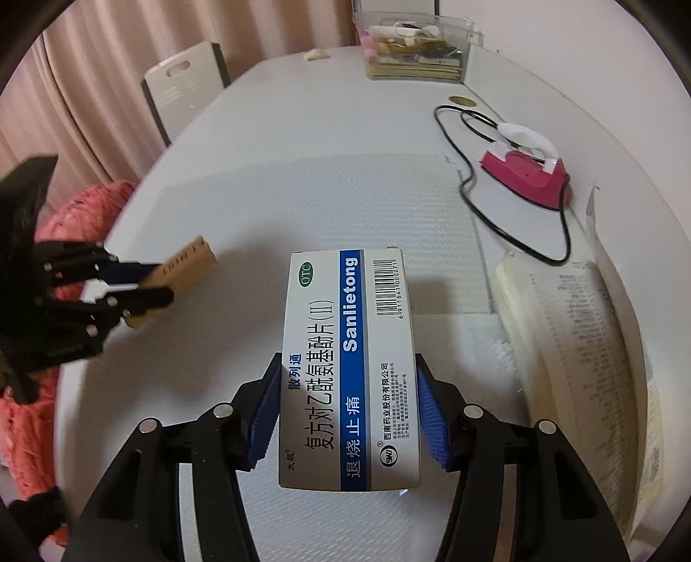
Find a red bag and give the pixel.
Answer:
(27, 447)

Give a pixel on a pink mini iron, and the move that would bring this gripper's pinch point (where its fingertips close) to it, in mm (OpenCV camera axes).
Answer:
(527,173), offset (167, -146, 54)

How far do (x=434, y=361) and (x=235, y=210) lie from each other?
8.26 inches

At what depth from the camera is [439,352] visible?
0.14m

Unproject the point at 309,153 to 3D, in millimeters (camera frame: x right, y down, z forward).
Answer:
(-38, -152, 260)

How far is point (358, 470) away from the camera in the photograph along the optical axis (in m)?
0.08

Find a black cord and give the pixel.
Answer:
(474, 209)

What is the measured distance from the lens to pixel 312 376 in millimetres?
100

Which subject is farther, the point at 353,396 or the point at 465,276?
the point at 465,276

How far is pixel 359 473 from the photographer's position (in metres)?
0.08

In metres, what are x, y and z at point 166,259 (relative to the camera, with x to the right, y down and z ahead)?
(-0.168, -0.032, 0.210)

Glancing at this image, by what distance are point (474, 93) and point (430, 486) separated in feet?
1.82

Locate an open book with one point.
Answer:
(575, 346)

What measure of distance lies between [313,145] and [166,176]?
231 millimetres

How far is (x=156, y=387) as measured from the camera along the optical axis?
0.15 metres

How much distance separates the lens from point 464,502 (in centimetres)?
4.1

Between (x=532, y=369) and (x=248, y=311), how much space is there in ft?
0.57

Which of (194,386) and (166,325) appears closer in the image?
(194,386)

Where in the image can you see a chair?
[182,87]

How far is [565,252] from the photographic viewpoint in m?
0.17

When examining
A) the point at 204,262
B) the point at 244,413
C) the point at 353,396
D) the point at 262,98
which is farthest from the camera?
the point at 262,98

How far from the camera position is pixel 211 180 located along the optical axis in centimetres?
26.2
